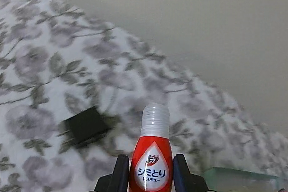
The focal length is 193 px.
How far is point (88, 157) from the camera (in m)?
0.256
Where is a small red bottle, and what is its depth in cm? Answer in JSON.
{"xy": [151, 170], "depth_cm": 11.5}
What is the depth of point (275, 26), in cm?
32.7
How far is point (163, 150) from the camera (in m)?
0.120
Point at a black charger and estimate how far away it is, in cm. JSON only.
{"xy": [86, 127], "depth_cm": 24.9}
